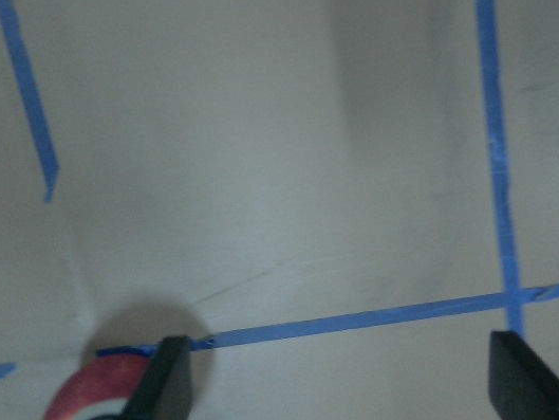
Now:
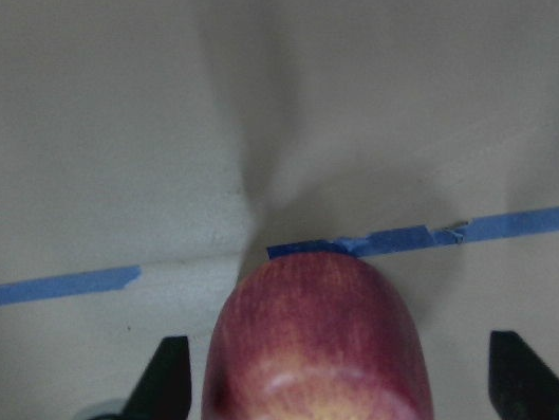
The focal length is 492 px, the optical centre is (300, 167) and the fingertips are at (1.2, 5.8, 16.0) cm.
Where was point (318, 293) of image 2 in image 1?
[107, 380]
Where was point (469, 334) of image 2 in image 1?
[230, 409]
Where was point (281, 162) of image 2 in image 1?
[102, 299]
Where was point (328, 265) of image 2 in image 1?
[121, 362]
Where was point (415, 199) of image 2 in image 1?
[182, 321]
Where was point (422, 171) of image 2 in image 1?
[184, 304]
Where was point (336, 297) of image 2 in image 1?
[115, 382]
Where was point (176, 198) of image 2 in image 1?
[39, 319]
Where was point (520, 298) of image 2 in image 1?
[257, 384]
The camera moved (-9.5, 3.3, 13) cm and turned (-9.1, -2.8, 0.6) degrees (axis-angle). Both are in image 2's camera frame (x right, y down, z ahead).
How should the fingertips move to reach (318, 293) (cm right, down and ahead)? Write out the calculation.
Same point in image 1: (107, 380)
Lens distortion: small
With the camera's turn undone = (107, 380) rotated by (9.1, 2.8, -0.6) degrees = (145, 291)
Parallax in x = 145 - 318 = -173 px
Pixels from centre = 145 - 300 = -155 px
Depth = (focal length × move right - pixels from centre × move ahead) / parallax = (492 × (-9.5) - (-155) × 13) / (-173) = (-4674 - (-2015)) / (-173) = -2659 / (-173) = 15.4 cm
Right of the camera = (x - centre x) × depth / focal length = (318 - 300) × 15.4 / 492 = 0.6 cm
Down from the camera = (y - centre y) × depth / focal length = (293 - 167) × 15.4 / 492 = 3.9 cm
Offset = (right, down, depth) - fingertips = (0.6, 3.9, 15.4) - (1.2, 5.8, 16.0) = (-0.6, -1.9, -0.6) cm
If I closed now, would that point be between the fingertips? no
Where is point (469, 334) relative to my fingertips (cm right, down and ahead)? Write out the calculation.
Same point in image 1: (230, 409)
Lens distortion: small
With the camera's turn undone = (230, 409) rotated by (9.1, 2.8, -0.6) degrees = (260, 318)
Parallax in x = 260 - 469 = -209 px
Pixels from centre = 260 - 300 = -40 px
Depth = (focal length × move right - pixels from centre × move ahead) / parallax = (492 × (-9.5) - (-40) × 13) / (-209) = (-4674 - (-520)) / (-209) = -4154 / (-209) = 19.9 cm
Right of the camera = (x - centre x) × depth / focal length = (469 - 300) × 19.9 / 492 = 6.8 cm
Down from the camera = (y - centre y) × depth / focal length = (334 - 167) × 19.9 / 492 = 6.8 cm
Offset = (right, down, depth) - fingertips = (6.8, 6.8, 19.9) - (1.2, 5.8, 16.0) = (5.6, 1.0, 3.9) cm
If I closed now, would that point be between the fingertips? no
